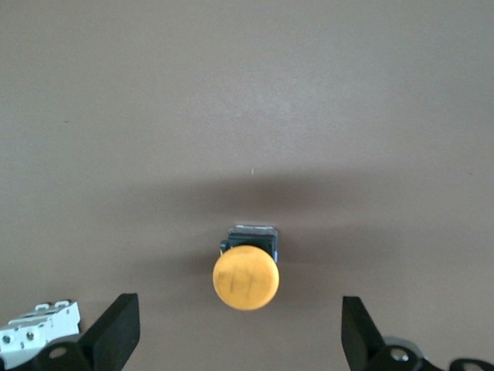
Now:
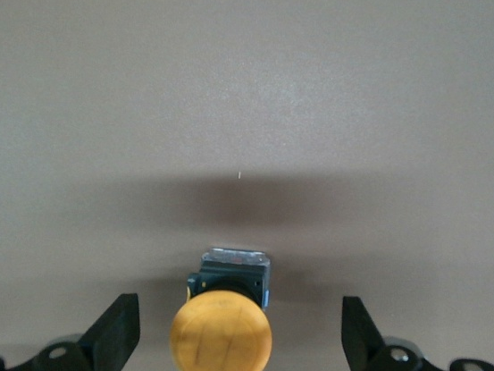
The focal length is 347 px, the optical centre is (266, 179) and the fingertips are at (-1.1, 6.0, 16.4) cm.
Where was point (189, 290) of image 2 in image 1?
[222, 251]
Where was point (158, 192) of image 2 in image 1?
[192, 188]
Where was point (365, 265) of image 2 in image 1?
[349, 233]
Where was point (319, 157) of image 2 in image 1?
[310, 155]
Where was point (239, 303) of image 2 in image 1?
[256, 253]
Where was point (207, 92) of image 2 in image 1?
[226, 111]
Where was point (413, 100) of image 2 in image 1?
[378, 107]
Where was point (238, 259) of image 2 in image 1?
[254, 231]
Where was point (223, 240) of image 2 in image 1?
[243, 219]
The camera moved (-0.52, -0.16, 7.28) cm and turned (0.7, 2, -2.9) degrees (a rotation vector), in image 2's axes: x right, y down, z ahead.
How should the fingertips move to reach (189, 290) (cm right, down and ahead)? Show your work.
Same point in image 1: (222, 251)
Lens distortion: small
With the camera's turn undone = (222, 251) rotated by (-0.7, -2, 2.9) degrees = (206, 253)
Disparity in y = 253 − 290 = -37 px
Pixels from centre = 253 − 179 = 74 px
Depth = (focal length × move down − pixels from centre × move ahead) ÷ disparity = (347 × (-0.16) − 74 × 7.28) ÷ (-37) = (-55.52 − 538.72) ÷ (-37) = -594.24 ÷ (-37) = 16.1 cm
Right of the camera = (x − centre x) × depth ÷ focal length = (189 − 266) × 16.1 ÷ 347 = -3.6 cm
Down from the camera = (y − centre y) × depth ÷ focal length = (290 − 179) × 16.1 ÷ 347 = 5.2 cm
From the fingertips = (right, down, depth) − fingertips = (-3.6, 5.2, 16.1) − (-1.1, 6.0, 16.4) = (-2.5, -0.8, -0.3) cm
Would the fingertips close on that exact spot? maybe
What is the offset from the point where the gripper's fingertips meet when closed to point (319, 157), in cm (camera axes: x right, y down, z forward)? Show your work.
Same point in image 1: (310, 155)
Lens distortion: small
With the camera's turn undone = (310, 155) rotated by (-0.7, -2, 2.9) degrees = (299, 161)
Disparity in x = 299 − 319 = -20 px
Pixels from centre = 299 − 266 = 33 px
Depth = (focal length × move right − pixels from centre × move ahead) ÷ disparity = (347 × (-0.52) − 33 × 7.28) ÷ (-20) = (-180.44 − 240.24) ÷ (-20) = -420.68 ÷ (-20) = 21.0 cm
Right of the camera = (x − centre x) × depth ÷ focal length = (319 − 266) × 21.0 ÷ 347 = 3.2 cm
Down from the camera = (y − centre y) × depth ÷ focal length = (157 − 179) × 21.0 ÷ 347 = -1.3 cm
From the fingertips = (right, down, depth) − fingertips = (3.2, -1.3, 21.0) − (-1.1, 6.0, 16.4) = (4.3, -7.3, 4.6) cm
Would the fingertips close on that exact spot? no
